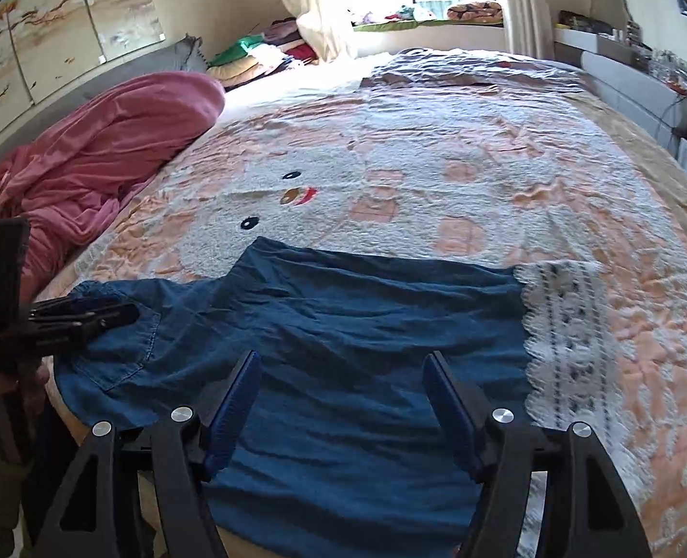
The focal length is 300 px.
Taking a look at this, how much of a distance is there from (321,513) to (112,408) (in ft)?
0.65

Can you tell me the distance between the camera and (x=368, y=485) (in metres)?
0.12

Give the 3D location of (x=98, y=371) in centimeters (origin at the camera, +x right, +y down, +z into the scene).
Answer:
(-23.6, 8.8, 20.0)

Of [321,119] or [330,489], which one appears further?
[321,119]

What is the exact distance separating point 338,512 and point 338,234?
0.784ft

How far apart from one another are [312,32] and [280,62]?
58.5 cm

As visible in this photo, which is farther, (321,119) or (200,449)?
(321,119)

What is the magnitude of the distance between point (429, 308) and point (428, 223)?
0.11 metres

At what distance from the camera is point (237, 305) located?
0.23 metres

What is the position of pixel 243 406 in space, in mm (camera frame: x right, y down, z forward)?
(-36, 46, 95)

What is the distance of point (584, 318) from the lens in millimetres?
137

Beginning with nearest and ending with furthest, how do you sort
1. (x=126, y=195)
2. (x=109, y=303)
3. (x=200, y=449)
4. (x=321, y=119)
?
(x=200, y=449) → (x=109, y=303) → (x=321, y=119) → (x=126, y=195)

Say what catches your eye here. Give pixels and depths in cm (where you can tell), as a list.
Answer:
- pink duvet (104, 148): 56.9 cm
- white lace hem (567, 331)

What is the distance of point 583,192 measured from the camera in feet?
0.78

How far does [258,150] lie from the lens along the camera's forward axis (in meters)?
0.55

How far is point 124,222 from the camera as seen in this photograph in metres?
0.51

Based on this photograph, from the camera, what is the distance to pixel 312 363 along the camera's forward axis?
0.18 m

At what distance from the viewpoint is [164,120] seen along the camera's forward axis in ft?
2.26
